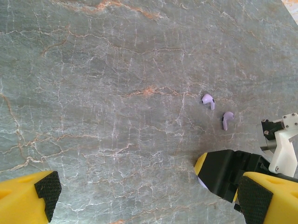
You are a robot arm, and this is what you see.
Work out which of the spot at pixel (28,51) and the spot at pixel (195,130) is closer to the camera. Pretty sure it's the spot at pixel (28,51).
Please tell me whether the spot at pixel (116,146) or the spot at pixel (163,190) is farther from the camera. The spot at pixel (163,190) is deeper.
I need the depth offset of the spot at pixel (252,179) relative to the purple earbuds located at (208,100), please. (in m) About -0.204 metres.
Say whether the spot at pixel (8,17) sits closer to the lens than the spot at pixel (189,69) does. Yes
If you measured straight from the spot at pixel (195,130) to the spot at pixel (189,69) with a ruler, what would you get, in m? It comes to 0.096 metres.
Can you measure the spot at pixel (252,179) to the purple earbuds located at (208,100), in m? About 0.216 metres.
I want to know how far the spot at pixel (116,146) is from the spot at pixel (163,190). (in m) Around 0.100 metres.
